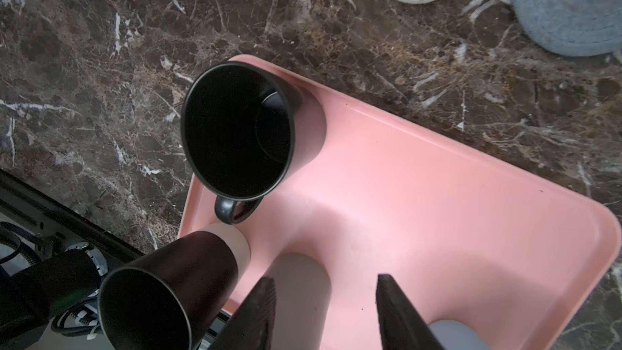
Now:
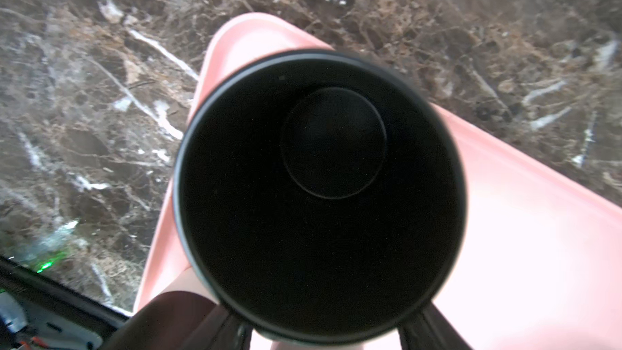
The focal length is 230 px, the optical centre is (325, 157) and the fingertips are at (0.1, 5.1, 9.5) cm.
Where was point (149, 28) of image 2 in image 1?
[186, 70]
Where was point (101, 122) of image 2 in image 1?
[158, 129]
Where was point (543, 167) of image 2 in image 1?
[434, 132]
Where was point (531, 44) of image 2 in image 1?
[410, 52]
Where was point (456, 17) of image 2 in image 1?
[360, 42]
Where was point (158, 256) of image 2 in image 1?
[189, 216]
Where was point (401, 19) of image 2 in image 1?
[327, 47]
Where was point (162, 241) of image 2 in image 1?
[191, 204]
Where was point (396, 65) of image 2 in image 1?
[328, 75]
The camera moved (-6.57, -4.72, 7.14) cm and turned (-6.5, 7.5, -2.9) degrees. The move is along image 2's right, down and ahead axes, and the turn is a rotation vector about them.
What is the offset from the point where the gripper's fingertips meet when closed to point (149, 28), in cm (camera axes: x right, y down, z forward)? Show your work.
Match in image 1: (186, 70)
Lens distortion: small
With the camera's turn undone = (186, 70) rotated by (6.5, -7.5, 2.9) degrees = (137, 19)
Shift in x = 137 - 149 = -12 px
Pixels from centre = 137 - 325 = -188 px
Depth = (focal length * move right - pixels from centre * move ahead) / shift = (230 * (-6.57) - (-188) * 7.14) / (-12) = (-1511.1 - (-1342.32)) / (-12) = -168.78 / (-12) = 14.1 cm
Right of the camera ≈ -10.8 cm
Down from the camera ≈ -7.4 cm
From the fingertips = (right, down, depth) - fingertips = (-10.8, -7.4, 14.1) - (0.1, 5.1, 9.5) = (-10.9, -12.5, 4.6) cm
Between the fingers? no
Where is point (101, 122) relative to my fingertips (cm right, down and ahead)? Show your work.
Match in image 1: (158, 129)
Lens distortion: small
With the camera's turn undone = (158, 129) rotated by (6.5, -7.5, 2.9) degrees = (104, 87)
Shift in y = 87 - 122 = -35 px
Pixels from centre = 87 - 157 = -70 px
Depth = (focal length * move down - pixels from centre * move ahead) / shift = (230 * (-4.72) - (-70) * 7.14) / (-35) = (-1085.6 - (-499.8)) / (-35) = -585.8 / (-35) = 16.7 cm
Right of the camera = (x - centre x) * depth / focal length = (101 - 325) * 16.7 / 230 = -16.3 cm
Down from the camera = (y - centre y) * depth / focal length = (122 - 157) * 16.7 / 230 = -2.5 cm
From the fingertips = (right, down, depth) - fingertips = (-16.3, -2.5, 16.7) - (0.1, 5.1, 9.5) = (-16.4, -7.6, 7.2) cm
Between the fingers? no
